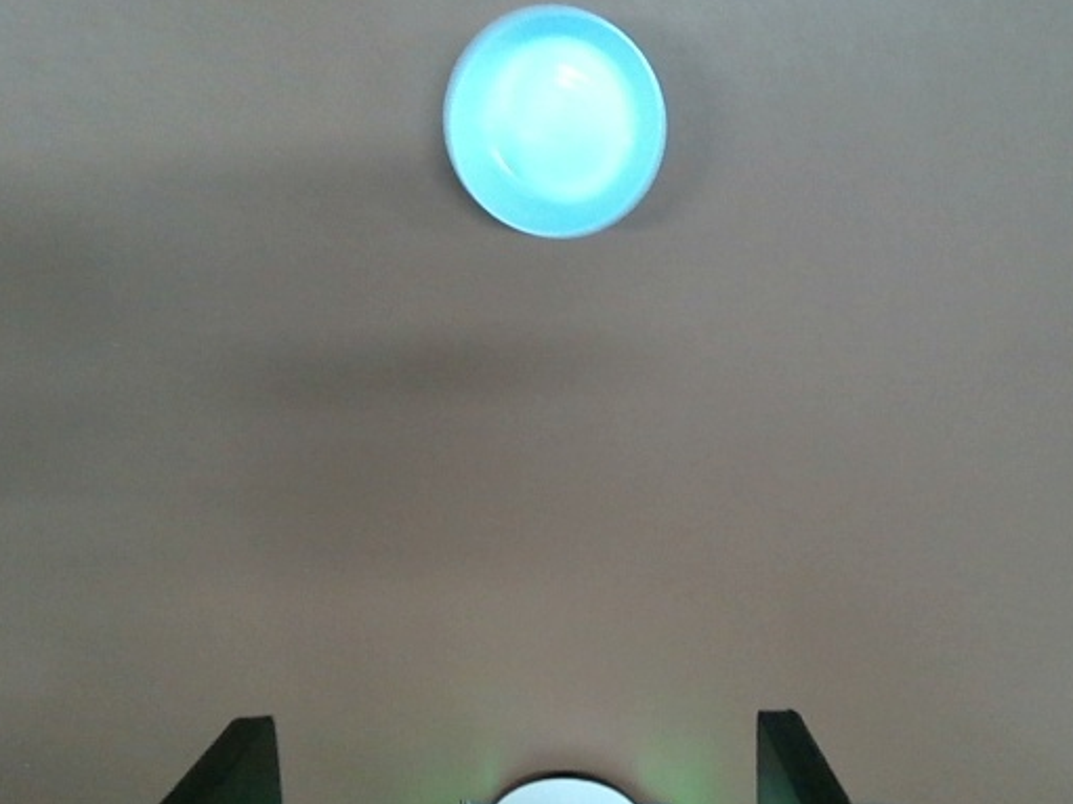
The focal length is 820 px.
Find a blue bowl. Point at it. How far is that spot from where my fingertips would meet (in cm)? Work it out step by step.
Where the fingertips would meet: pixel (518, 725), depth ≈ 16.4 cm
Blue bowl: pixel (555, 120), depth ≈ 47.8 cm
Ahead = object depth − fingertip depth = 47.8 − 16.4 = 31.4 cm
Right of the fingertips ≈ 0.1 cm
Down from the fingertips ≈ -24.2 cm
Distance = √(ahead² + right² + down²) = √(31.4² + 0.1² + (-24.2)²) = 39.6 cm
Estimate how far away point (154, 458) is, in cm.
59.9
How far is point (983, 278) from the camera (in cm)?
51.2
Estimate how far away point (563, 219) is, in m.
0.489
